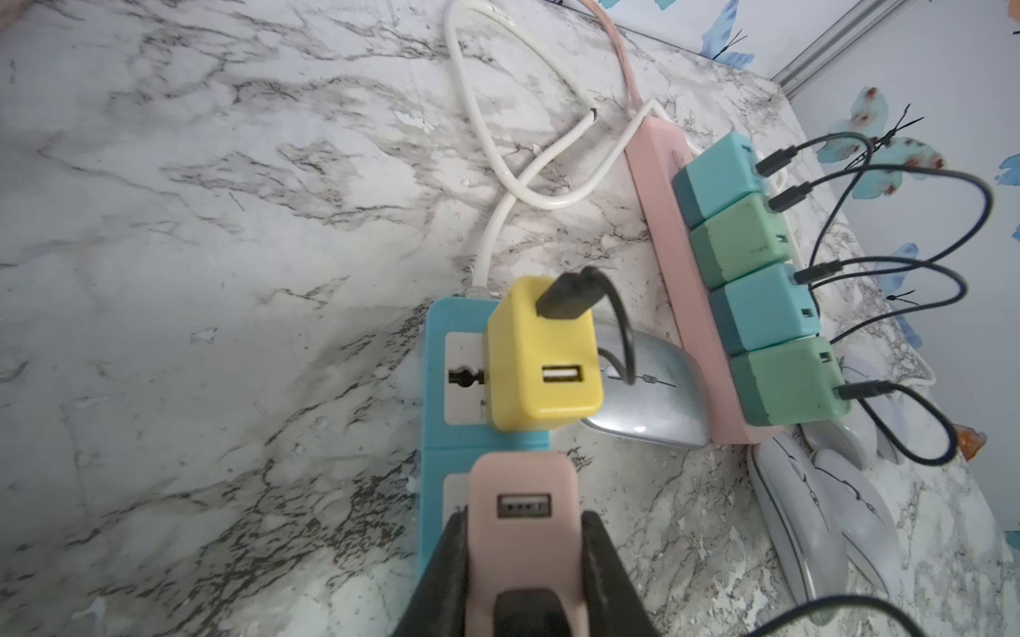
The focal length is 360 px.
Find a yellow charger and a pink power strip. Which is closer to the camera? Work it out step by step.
Yellow charger: pixel (543, 372), depth ~ 10.9 cm
Pink power strip: pixel (656, 149), depth ~ 26.5 cm
Depths: 10.9 < 26.5
Closer: yellow charger
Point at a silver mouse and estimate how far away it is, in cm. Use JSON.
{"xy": [805, 532], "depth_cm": 22.6}
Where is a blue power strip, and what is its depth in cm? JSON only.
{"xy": [455, 445], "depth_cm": 12.9}
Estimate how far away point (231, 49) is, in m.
0.166
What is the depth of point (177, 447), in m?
0.119
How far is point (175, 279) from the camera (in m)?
0.132
